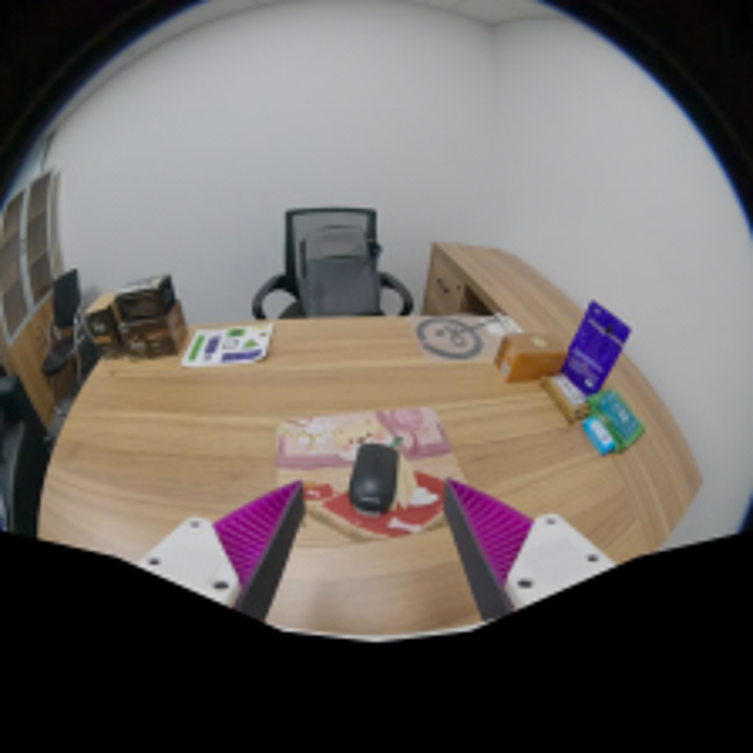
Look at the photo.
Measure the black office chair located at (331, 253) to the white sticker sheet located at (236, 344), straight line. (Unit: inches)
27.9 in
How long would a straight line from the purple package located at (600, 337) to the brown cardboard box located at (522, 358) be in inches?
8.1 in
